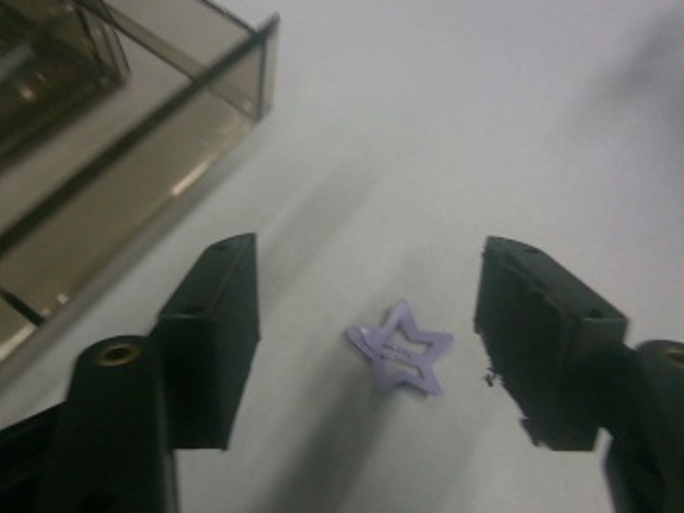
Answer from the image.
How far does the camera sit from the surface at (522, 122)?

About 18.5 cm from the camera.

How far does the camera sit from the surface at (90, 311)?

About 12.8 cm from the camera.

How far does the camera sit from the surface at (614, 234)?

About 16.6 cm from the camera.

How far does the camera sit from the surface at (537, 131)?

About 18.4 cm from the camera.

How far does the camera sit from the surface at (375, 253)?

About 14.9 cm from the camera.

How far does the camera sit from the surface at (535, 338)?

About 8.0 cm from the camera.

